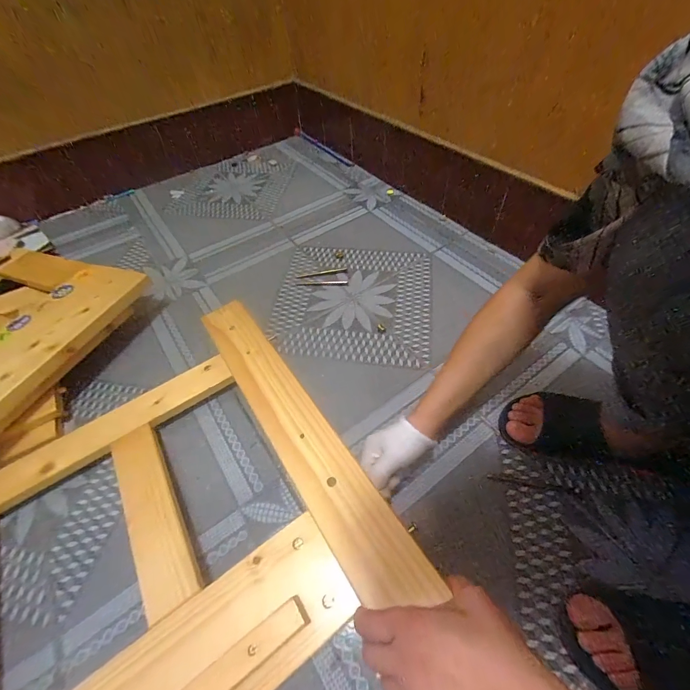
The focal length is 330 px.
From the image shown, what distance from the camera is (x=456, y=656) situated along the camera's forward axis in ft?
0.718

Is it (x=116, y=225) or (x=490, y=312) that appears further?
(x=116, y=225)

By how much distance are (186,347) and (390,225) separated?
22.01 inches

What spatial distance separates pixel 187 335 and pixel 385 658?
23.02 inches

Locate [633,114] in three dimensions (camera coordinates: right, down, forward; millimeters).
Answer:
(179, -143, 204)

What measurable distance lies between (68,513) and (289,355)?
0.386 m

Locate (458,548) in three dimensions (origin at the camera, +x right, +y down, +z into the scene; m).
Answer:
(0.144, 0.259, 0.418)

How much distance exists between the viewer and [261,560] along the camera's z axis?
0.369 meters

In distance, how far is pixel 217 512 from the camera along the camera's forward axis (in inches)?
17.94

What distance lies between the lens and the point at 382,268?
0.742 m

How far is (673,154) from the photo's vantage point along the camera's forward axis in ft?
0.603

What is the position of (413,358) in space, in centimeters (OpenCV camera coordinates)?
(12.4, 2.5, 59.3)

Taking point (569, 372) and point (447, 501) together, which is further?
point (569, 372)

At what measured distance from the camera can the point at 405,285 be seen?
2.312ft

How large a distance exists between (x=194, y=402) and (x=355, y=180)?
0.782 meters

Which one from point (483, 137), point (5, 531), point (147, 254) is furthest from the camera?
point (147, 254)

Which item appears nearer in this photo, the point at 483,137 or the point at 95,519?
the point at 95,519

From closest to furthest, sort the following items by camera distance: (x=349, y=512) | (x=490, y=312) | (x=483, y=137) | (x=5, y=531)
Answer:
(x=349, y=512) < (x=490, y=312) < (x=5, y=531) < (x=483, y=137)

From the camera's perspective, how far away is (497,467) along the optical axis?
472 millimetres

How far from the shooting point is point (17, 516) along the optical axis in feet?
1.501

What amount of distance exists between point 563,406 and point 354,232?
1.914 feet

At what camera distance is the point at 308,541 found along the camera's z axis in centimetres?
38.1

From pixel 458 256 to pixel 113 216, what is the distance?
90.6 centimetres
